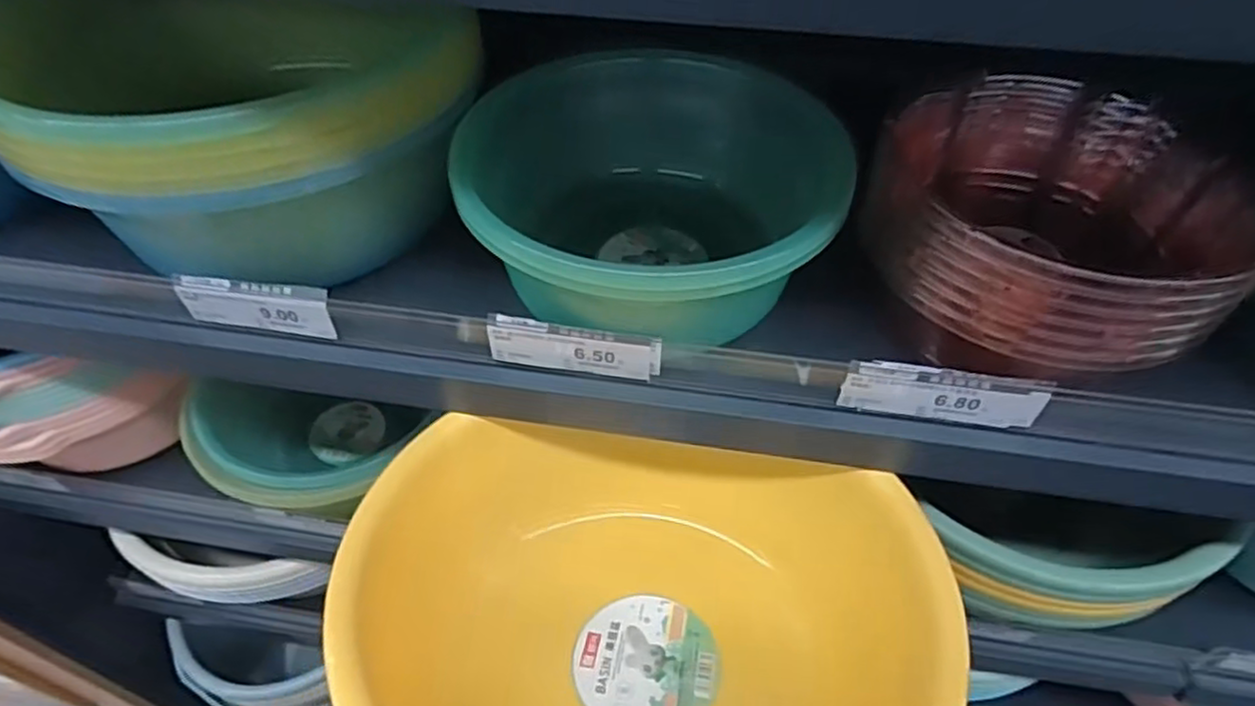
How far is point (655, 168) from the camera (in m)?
0.401
